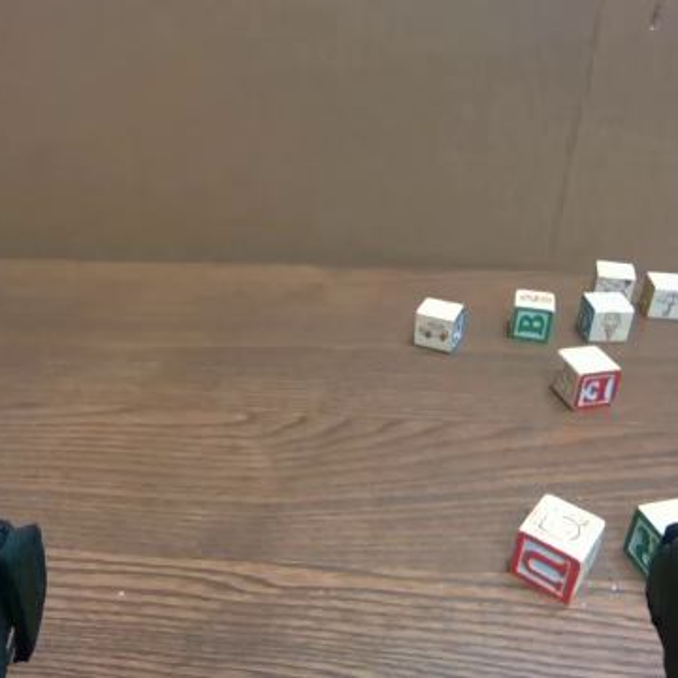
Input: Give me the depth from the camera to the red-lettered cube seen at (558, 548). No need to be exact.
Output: approximately 27cm
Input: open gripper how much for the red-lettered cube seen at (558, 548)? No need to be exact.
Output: approximately 3cm
